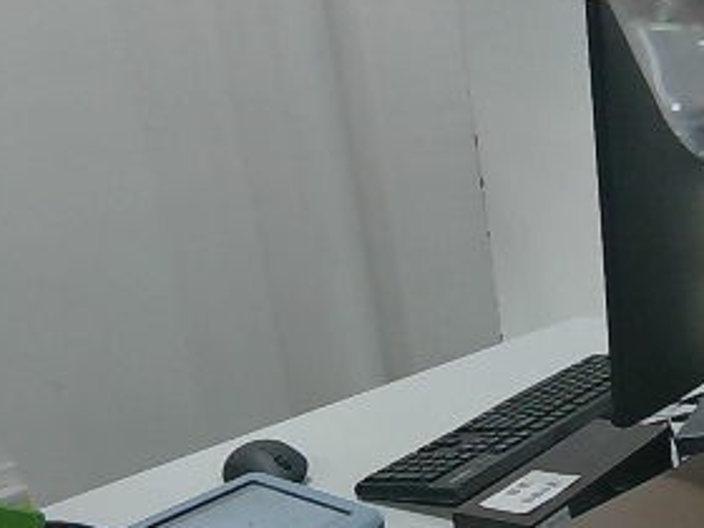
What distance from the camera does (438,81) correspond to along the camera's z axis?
7.842 ft

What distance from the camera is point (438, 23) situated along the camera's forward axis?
2.357m

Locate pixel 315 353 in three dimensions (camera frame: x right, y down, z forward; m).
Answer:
(-0.087, 0.215, 2.838)

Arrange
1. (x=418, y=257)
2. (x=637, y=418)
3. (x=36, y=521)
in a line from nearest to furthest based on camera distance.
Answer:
(x=637, y=418), (x=36, y=521), (x=418, y=257)

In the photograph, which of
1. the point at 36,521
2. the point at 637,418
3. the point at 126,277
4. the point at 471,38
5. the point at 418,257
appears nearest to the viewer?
the point at 637,418

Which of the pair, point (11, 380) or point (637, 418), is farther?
point (11, 380)

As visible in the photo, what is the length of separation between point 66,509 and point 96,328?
144.2 cm

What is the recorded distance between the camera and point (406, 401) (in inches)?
57.53

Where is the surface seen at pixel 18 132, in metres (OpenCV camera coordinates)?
(-0.677, -0.265, 2.574)

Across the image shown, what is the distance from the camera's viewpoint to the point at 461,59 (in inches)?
91.94

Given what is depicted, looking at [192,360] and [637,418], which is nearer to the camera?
[637,418]

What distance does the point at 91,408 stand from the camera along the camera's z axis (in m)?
2.682

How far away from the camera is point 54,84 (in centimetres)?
261.2

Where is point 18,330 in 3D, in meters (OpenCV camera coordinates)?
(-0.696, 0.146, 2.586)

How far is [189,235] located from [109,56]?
0.421 meters

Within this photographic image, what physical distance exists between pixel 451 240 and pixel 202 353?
0.716 metres

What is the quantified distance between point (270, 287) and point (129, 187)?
41.6cm

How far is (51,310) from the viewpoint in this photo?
8.605ft

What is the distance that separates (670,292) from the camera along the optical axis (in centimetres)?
90.1

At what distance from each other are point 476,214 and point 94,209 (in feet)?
2.786

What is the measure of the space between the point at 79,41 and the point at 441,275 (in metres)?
0.906

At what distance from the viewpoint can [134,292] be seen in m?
2.729

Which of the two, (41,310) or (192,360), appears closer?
(41,310)
